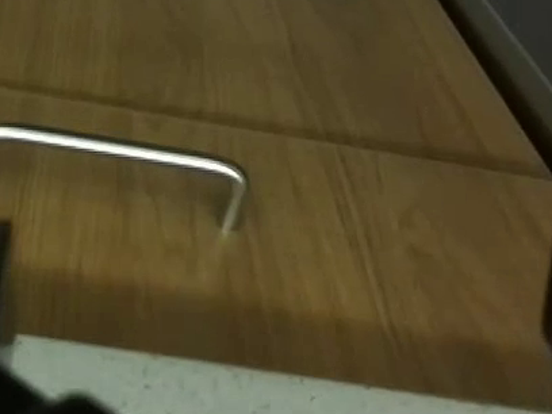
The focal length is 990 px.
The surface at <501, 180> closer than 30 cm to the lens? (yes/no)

no

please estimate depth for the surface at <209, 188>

~42.6 cm

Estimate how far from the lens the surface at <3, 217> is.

~36.9 cm

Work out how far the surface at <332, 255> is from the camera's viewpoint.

~41.2 cm

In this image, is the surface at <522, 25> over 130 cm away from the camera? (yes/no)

no

